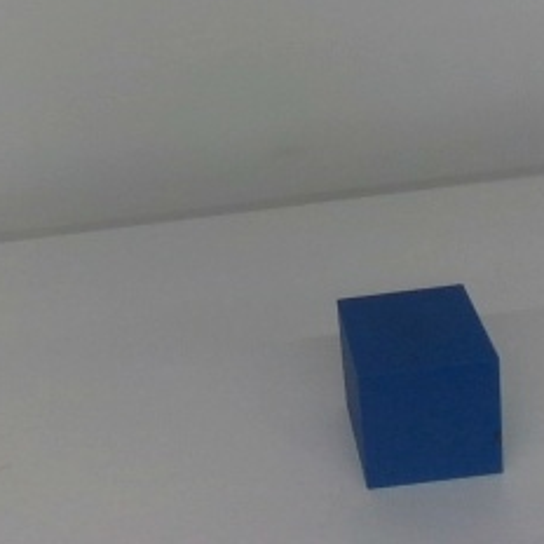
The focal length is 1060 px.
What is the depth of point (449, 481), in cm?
39.2
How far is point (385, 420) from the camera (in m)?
0.375
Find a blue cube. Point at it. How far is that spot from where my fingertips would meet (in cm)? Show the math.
Where the fingertips would meet: pixel (274, 382), depth ≈ 11.9 cm
Blue cube: pixel (420, 383), depth ≈ 37.1 cm
Ahead = object depth − fingertip depth = 37.1 − 11.9 = 25.2 cm
Right of the fingertips ≈ 5.9 cm
Down from the fingertips ≈ 6.1 cm
Straight-line distance = √(ahead² + right² + down²) = √(25.2² + 5.9² + 6.1²) = 26.6 cm
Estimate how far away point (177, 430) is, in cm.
43.8
